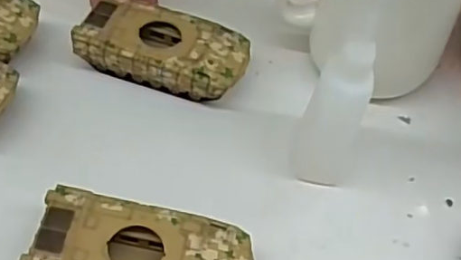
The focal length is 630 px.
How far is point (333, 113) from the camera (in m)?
0.30
